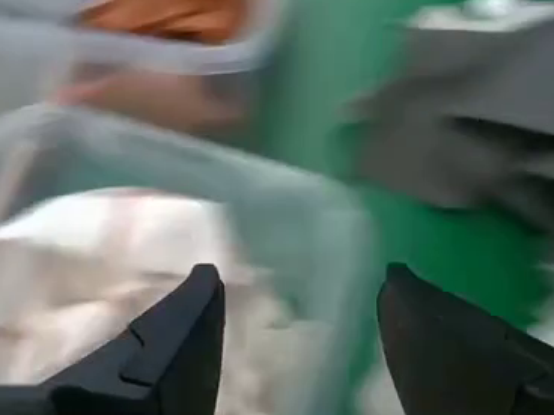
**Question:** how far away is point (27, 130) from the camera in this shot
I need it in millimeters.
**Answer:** around 225 mm

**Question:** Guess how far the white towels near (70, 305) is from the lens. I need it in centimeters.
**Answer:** around 22.6 cm

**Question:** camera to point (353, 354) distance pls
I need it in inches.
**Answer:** around 13.2 in

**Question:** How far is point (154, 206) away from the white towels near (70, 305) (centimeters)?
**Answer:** around 6.1 cm

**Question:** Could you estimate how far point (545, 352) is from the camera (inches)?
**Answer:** around 2.7 in

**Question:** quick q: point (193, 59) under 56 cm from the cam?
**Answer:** yes

